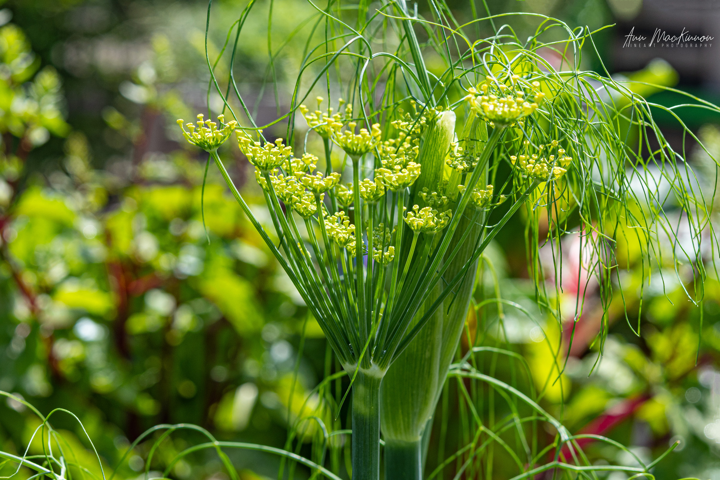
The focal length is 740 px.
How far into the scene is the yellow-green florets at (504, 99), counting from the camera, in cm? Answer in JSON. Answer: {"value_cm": 13.8}
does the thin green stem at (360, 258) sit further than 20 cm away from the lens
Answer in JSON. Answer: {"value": false}
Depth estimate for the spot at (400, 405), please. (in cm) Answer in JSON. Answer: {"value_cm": 18.1}
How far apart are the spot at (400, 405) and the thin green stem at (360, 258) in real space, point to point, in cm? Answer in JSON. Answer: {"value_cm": 5.0}
